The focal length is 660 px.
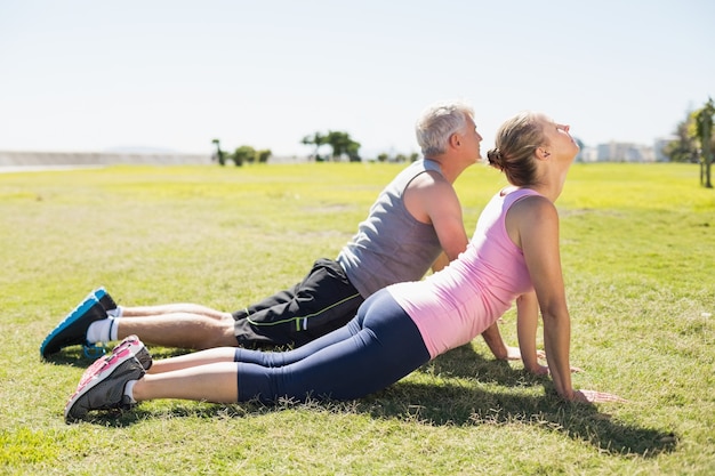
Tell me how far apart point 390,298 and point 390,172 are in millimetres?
37764

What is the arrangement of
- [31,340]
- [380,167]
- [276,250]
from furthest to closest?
1. [380,167]
2. [276,250]
3. [31,340]

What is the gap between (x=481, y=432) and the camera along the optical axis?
336 cm

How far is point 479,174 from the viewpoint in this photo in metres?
35.2

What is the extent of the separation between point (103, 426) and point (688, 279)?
6.30 metres

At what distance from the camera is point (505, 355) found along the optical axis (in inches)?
185

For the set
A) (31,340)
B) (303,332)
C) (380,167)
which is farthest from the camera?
(380,167)

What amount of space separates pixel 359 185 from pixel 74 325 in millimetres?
23681

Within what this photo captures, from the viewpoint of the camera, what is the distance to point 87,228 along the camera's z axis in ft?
44.5

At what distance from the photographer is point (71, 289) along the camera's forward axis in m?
7.79

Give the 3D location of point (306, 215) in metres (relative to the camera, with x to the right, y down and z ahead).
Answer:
(-1.21, -0.54, 15.57)

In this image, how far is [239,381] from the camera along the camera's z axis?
12.0ft

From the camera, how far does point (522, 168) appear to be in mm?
3656

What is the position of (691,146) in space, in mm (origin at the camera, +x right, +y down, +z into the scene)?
(35896, -9818, 70500)

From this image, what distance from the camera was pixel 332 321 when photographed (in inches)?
185

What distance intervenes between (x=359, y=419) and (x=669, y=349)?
8.63ft

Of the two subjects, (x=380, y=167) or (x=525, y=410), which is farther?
(x=380, y=167)

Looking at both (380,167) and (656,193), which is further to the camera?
(380,167)

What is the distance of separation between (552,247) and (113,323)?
329 centimetres

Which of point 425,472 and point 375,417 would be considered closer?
point 425,472

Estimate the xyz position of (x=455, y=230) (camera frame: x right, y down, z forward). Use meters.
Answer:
(0.64, -0.05, 4.33)

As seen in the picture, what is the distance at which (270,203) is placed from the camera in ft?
62.8

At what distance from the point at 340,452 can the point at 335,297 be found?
65.1 inches
